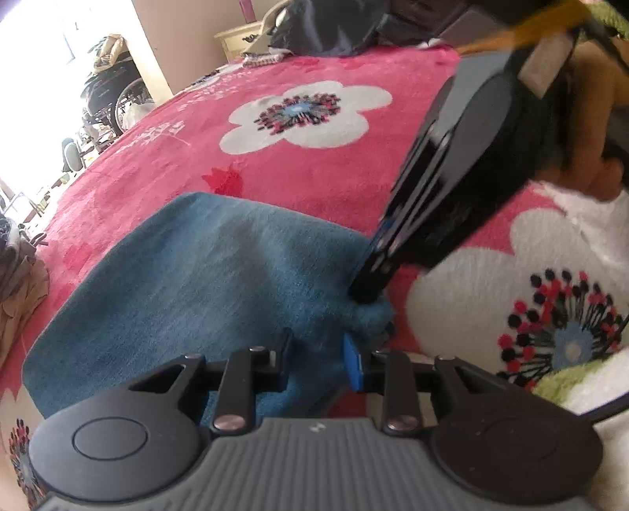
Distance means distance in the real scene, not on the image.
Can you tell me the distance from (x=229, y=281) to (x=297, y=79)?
0.476 meters

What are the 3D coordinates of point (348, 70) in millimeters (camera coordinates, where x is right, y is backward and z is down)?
(61, -458, -375)

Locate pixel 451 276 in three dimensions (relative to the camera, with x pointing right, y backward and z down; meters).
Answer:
(0.093, -0.188, 0.004)

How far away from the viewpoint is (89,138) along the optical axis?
145.8 cm

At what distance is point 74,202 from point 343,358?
1.779ft

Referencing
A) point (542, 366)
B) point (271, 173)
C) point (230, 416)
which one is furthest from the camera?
point (271, 173)

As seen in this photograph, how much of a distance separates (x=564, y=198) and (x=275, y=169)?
287 mm

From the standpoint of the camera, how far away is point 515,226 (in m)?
0.196

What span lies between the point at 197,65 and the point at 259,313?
176.5 centimetres

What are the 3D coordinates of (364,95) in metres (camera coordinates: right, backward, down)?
(0.068, -0.362, -0.248)

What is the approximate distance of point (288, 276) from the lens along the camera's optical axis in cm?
17.5

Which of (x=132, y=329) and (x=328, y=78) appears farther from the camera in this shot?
(x=328, y=78)

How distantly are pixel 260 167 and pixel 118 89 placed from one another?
188.1cm

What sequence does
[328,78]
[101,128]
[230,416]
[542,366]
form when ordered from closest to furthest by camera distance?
1. [230,416]
2. [542,366]
3. [328,78]
4. [101,128]

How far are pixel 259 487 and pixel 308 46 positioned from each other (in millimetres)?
798

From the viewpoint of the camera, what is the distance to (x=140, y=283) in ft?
0.571

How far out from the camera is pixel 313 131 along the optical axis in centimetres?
32.2

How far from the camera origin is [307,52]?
1.904ft

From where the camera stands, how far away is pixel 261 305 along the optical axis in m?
0.164

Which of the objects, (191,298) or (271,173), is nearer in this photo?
(191,298)

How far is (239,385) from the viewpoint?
0.253 feet

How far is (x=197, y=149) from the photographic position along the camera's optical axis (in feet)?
1.208

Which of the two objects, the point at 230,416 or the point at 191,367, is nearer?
the point at 230,416
